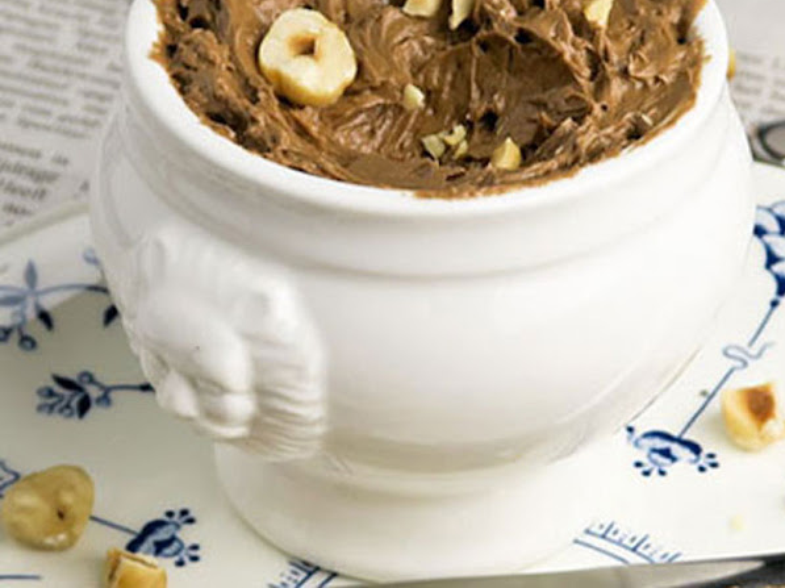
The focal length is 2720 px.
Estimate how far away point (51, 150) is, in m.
0.570
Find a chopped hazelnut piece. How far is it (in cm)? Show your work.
Location: (307, 58)
Opposite edges: (272, 23), (342, 92)
Size in the image = sqrt((342 - 272)**2 + (92 - 23)**2) = 98 px
Real size ~ 1.5 cm
Distance = focal length * real size / size in the image = 2720 * 1.5 / 98 = 41.6 cm
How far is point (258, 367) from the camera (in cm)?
38.8
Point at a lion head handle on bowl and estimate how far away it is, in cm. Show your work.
Location: (226, 343)
Opposite edges: (142, 238), (313, 451)
Size in the image = sqrt((313 - 142)**2 + (451 - 238)**2) = 273 px
Real size ~ 3.9 cm
Distance = focal length * real size / size in the image = 2720 * 3.9 / 273 = 38.9 cm
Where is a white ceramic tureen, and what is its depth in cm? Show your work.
Location: (412, 317)
Opposite edges: (117, 301), (706, 328)
Size in the image = sqrt((706 - 117)**2 + (328 - 301)**2) = 590 px
Real size ~ 8.5 cm
Distance = focal length * real size / size in the image = 2720 * 8.5 / 590 = 39.2 cm
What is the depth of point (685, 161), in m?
0.396
